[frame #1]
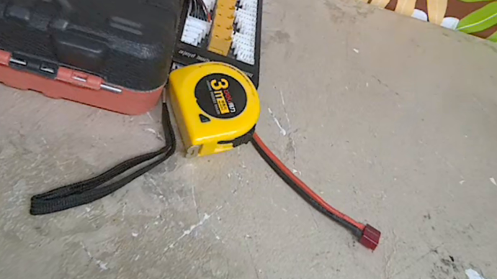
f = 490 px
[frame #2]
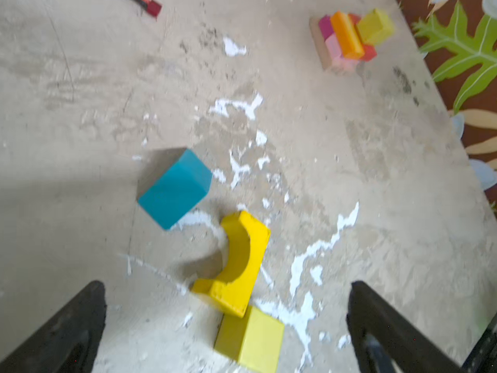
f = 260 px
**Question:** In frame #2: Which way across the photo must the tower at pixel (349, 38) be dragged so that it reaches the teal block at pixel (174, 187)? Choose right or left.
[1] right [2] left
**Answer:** 2

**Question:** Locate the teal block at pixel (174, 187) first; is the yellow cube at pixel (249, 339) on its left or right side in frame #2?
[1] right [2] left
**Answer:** 1

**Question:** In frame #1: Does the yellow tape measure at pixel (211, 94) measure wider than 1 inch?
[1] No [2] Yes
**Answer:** 2

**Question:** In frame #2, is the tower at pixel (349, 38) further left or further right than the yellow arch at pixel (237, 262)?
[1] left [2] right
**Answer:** 2

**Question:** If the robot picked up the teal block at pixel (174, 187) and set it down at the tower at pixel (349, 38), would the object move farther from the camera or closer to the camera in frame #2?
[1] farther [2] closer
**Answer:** 1

